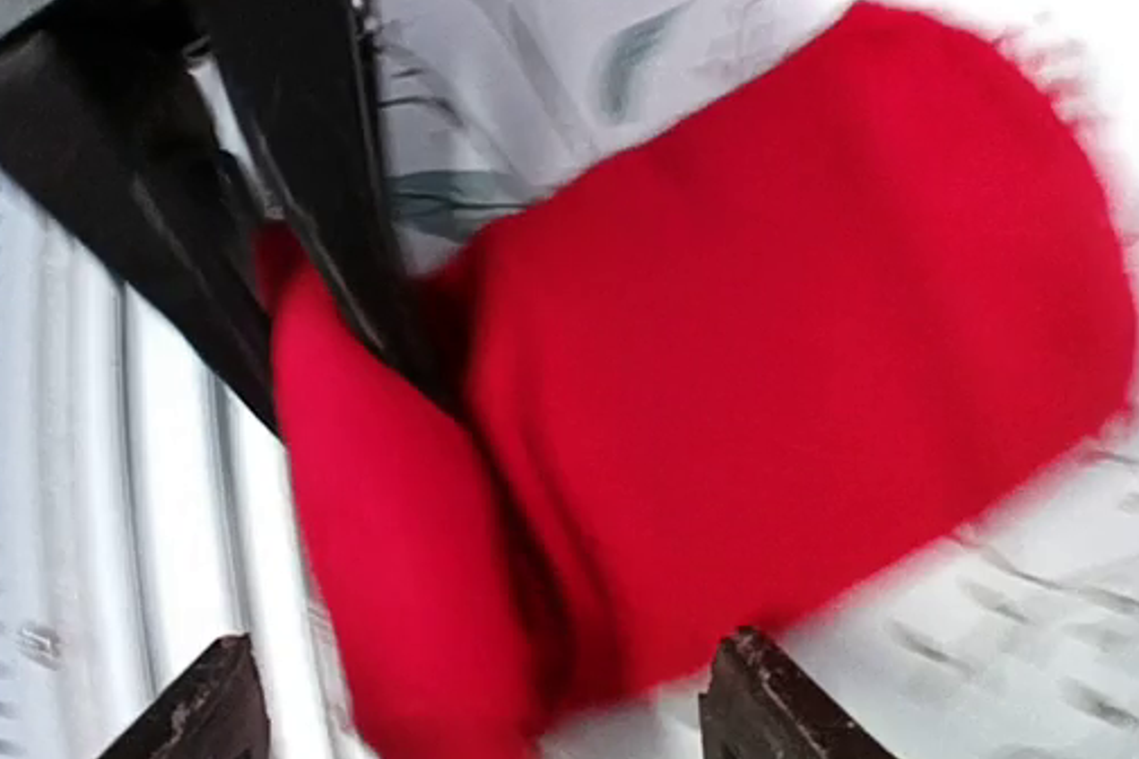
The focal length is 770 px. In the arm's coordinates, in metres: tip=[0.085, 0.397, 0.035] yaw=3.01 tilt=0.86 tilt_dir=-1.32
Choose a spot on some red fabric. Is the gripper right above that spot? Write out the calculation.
Red fabric: pixel (801, 328)
Going straight down, the gripper lands at: (486, 671)
Error right in the image ≈ 0.045 m
Error up in the image ≈ 0.046 m
Image right, in the arm's axes = (cos(yaw), sin(yaw)) = (cos(3.01), sin(3.01)) = (-0.991, 0.131)
Image up, in the arm's axes = (-sin(yaw), cos(yaw)) = (-0.131, -0.991)
Move = error right × image right + error up × image up = 0.045 × (-0.991, 0.131) + 0.046 × (-0.131, -0.991) = (-0.051, -0.040) m
Goal = tip + move = (0.085, 0.397) + (-0.051, -0.040) = (0.034, 0.357) m
Length of the move = √((-0.051)² + (-0.040)²) = 0.065 m
Lined up (within 0.02 m)? 0.065 ≥ 0.02, so no
